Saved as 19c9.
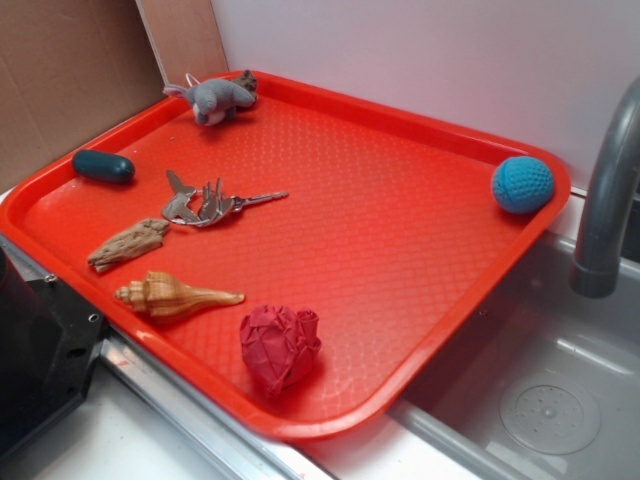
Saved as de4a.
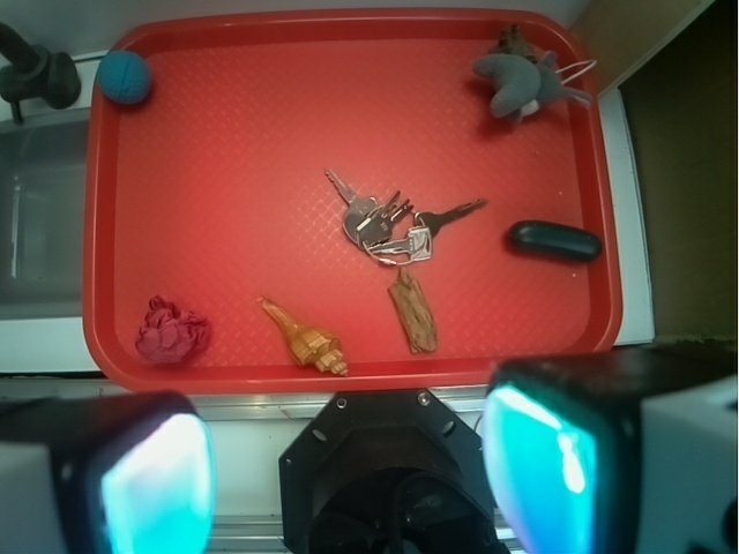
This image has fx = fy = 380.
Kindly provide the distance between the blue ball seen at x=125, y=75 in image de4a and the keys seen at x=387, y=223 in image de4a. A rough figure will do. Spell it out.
nine inches
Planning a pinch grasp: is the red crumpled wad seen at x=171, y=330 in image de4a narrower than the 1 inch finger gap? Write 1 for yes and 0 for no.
0
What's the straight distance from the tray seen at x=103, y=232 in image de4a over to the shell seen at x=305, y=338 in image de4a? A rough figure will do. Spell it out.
seven inches
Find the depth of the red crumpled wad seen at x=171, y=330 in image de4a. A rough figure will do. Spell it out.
eleven inches
